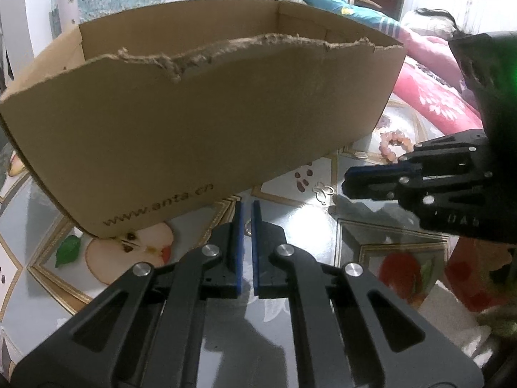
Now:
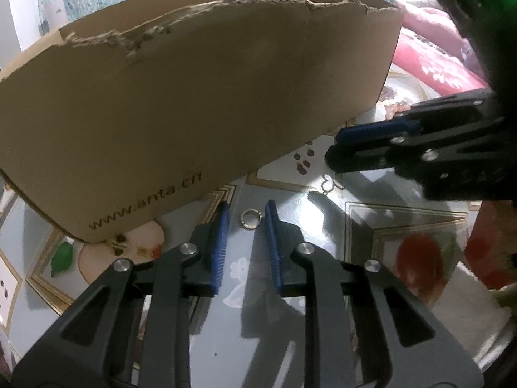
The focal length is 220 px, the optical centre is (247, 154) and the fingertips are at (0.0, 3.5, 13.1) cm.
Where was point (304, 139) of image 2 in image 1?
[305, 160]
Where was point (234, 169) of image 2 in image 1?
[241, 182]
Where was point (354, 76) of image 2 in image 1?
[356, 106]
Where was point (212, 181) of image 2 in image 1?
[221, 191]
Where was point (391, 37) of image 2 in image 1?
[393, 72]
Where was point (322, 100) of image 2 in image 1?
[326, 127]
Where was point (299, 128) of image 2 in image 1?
[302, 150]
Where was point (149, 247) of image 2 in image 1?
[158, 246]
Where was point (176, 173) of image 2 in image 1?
[191, 182]
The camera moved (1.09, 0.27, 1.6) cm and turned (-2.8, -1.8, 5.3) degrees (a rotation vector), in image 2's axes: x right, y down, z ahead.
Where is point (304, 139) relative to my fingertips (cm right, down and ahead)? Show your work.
In image 1: (305, 160)
Lens distortion: small
Corrected for the turn = (305, 160) rotated by (2.8, 1.8, -5.3) degrees = (312, 144)
Shift in x = 312 - 304 = 8 px, too small to triangulate
Estimated depth ≈ 16.5 cm
Right of the camera = (x - centre x) × depth / focal length = (304 - 247) × 16.5 / 220 = 4.3 cm
Down from the camera = (y - centre y) × depth / focal length = (139 - 154) × 16.5 / 220 = -1.1 cm
From the fingertips = (right, down, depth) - fingertips = (4.3, -1.1, 16.5) - (0.0, 3.5, 13.1) = (4.3, -4.6, 3.4) cm
Between the fingers? no
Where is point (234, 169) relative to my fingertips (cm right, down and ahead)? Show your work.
In image 1: (241, 182)
Lens distortion: small
Corrected for the turn = (241, 182) rotated by (2.8, 1.8, -5.3) degrees = (250, 171)
Shift in x = 250 - 234 = 16 px
Pixels from centre = 250 - 247 = 3 px
Depth = (focal length × move right - pixels from centre × move ahead) / shift = (220 × 1.09 - 3 × 1.6) / 16 = (239.8 - 4.8) / 16 = 235 / 16 = 14.7 cm
Right of the camera = (x - centre x) × depth / focal length = (234 - 247) × 14.7 / 220 = -0.9 cm
Down from the camera = (y - centre y) × depth / focal length = (169 - 154) × 14.7 / 220 = 1.0 cm
From the fingertips = (right, down, depth) - fingertips = (-0.9, 1.0, 14.7) - (0.0, 3.5, 13.1) = (-0.9, -2.5, 1.6) cm
Between the fingers? no
